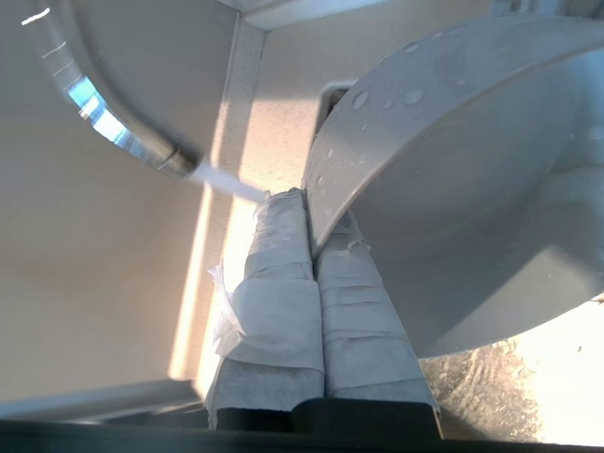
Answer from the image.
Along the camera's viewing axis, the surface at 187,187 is 61.9 centimeters out.
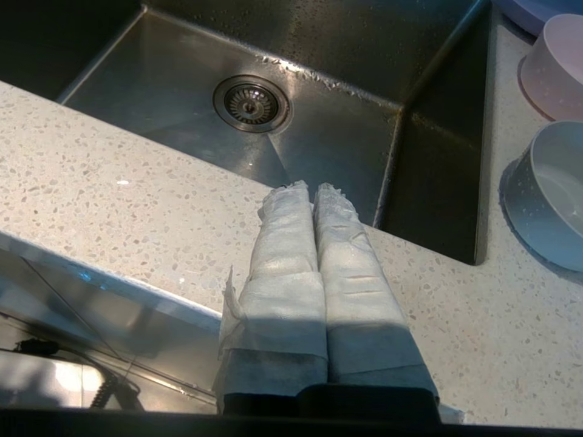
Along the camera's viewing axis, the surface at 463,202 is 36.9 centimeters out.
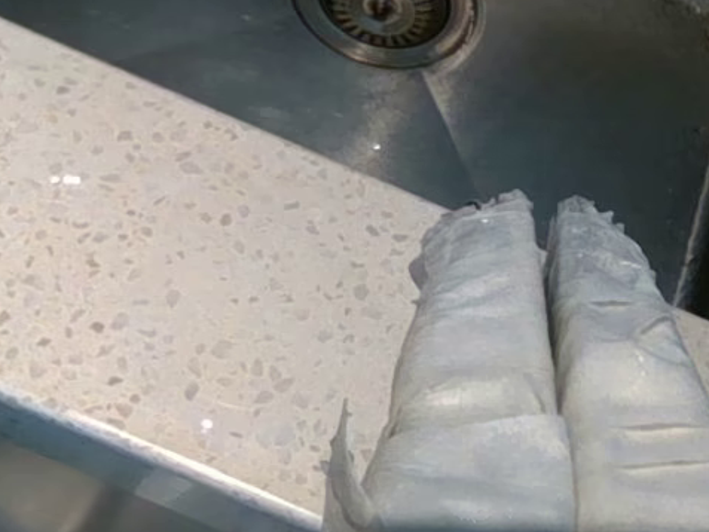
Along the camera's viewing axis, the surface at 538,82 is 61.5 centimeters out.
